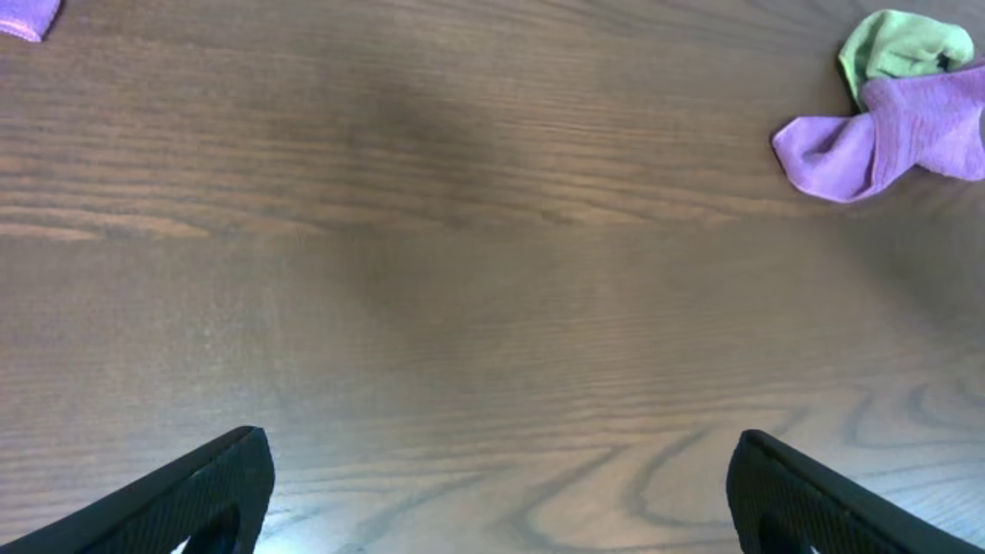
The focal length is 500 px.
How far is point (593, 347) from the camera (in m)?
0.402
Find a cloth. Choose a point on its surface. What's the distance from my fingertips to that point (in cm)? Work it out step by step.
Where the fingertips would meet: at (490, 455), depth ≈ 9.5 cm
Cloth: at (847, 154), depth ≈ 51.1 cm
Ahead = object depth − fingertip depth = 51.1 − 9.5 = 41.6 cm
Right of the fingertips ≈ 36.4 cm
Down from the fingertips ≈ -16.2 cm
Total distance = √(ahead² + right² + down²) = √(41.6² + 36.4² + (-16.2)²) = 57.6 cm
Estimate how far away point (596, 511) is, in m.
0.374
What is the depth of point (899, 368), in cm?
50.8
